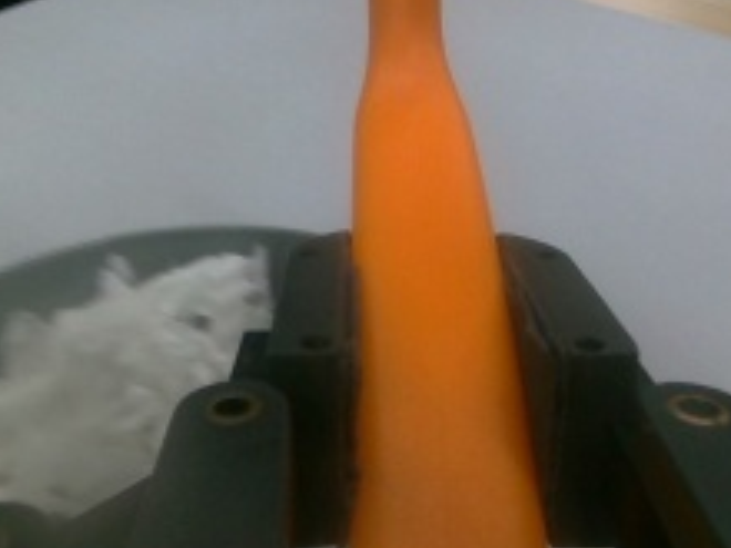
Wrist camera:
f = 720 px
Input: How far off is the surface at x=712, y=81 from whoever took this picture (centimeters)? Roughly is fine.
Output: 31 centimeters
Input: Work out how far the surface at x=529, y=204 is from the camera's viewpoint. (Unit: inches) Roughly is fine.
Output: 10 inches
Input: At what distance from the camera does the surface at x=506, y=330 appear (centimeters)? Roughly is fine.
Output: 9 centimeters
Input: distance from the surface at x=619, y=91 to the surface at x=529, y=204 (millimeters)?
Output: 90 millimeters
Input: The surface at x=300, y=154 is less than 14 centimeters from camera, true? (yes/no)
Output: No
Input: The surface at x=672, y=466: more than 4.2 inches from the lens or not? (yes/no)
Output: No
